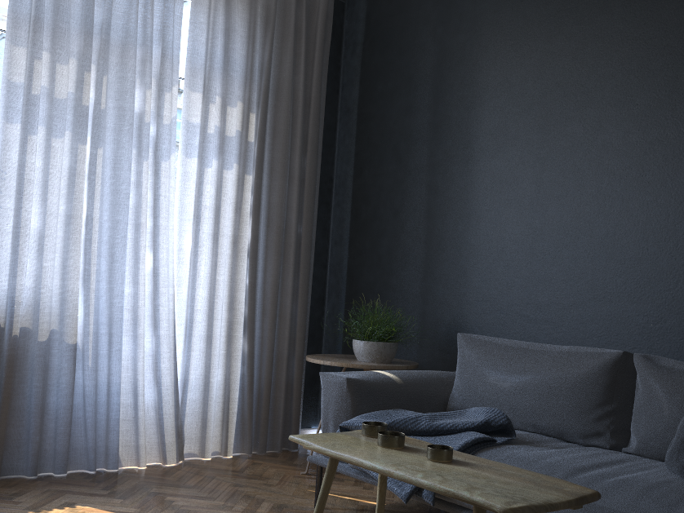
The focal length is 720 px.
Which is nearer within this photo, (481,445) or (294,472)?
(481,445)

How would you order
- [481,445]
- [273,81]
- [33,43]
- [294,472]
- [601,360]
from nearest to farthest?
[481,445] → [601,360] → [33,43] → [294,472] → [273,81]

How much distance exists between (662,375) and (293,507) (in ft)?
5.27

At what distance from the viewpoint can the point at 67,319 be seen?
343cm

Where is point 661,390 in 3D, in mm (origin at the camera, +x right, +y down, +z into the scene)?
(1128, 472, 2532)

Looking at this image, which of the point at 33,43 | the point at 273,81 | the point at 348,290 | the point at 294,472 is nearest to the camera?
the point at 33,43

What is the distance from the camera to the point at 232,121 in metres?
4.02

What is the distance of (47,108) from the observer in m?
3.43

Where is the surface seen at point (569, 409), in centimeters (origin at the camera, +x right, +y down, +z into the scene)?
(89, 60, 281)

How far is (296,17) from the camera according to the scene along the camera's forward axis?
435 centimetres

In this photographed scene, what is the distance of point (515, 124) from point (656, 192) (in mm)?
849

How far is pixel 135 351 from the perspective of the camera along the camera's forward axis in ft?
11.9

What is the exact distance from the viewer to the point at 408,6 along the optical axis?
4331 millimetres

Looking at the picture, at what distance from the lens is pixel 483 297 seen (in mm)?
3686

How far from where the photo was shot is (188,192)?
388 centimetres

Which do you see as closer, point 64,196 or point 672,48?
point 672,48

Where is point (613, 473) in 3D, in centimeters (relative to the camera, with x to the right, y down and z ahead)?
(88, 70, 232)

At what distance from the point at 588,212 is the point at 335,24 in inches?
90.2

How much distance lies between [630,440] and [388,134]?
7.64ft

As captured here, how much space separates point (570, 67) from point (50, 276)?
103 inches

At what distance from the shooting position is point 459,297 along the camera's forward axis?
12.5 feet

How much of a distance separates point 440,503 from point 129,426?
178 cm
